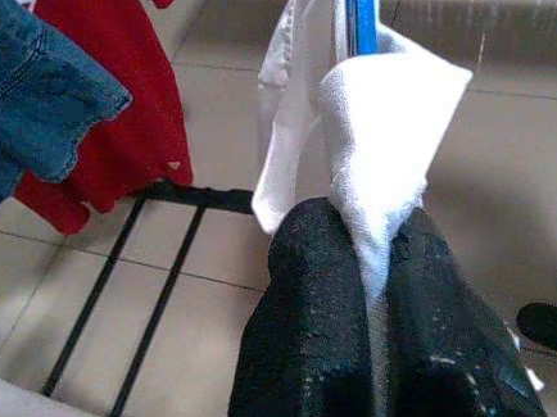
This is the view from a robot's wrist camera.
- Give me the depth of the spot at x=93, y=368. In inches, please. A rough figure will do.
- 38 inches.
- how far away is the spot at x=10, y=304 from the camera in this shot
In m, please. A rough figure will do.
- 1.10 metres.
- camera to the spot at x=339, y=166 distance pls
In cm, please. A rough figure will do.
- 8 centimetres.
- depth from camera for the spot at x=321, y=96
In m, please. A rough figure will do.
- 0.09 metres.
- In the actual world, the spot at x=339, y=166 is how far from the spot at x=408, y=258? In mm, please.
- 20 millimetres.
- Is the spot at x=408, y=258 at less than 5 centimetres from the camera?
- Nope.
